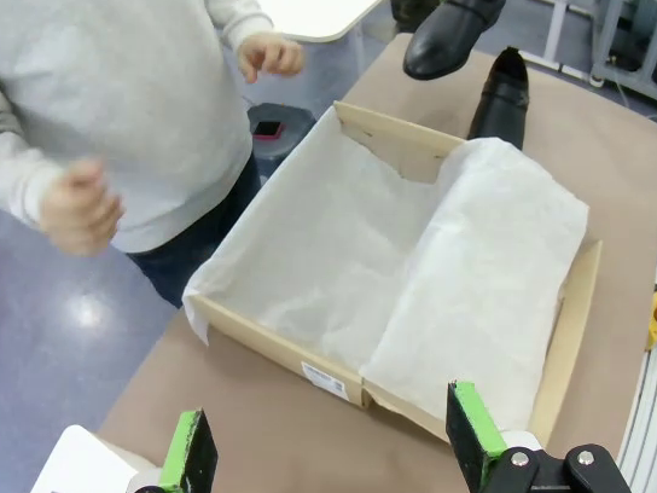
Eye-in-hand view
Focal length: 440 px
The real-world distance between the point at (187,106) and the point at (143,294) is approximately 128.7 cm.
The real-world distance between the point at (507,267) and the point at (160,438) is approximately 46.9 cm.
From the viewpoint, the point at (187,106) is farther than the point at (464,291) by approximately 15.5 cm.
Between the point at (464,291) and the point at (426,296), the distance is 5.0 cm.
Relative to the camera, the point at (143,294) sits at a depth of 169.1 cm.
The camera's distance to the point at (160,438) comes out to 48.2 cm.
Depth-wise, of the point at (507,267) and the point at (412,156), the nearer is the point at (507,267).
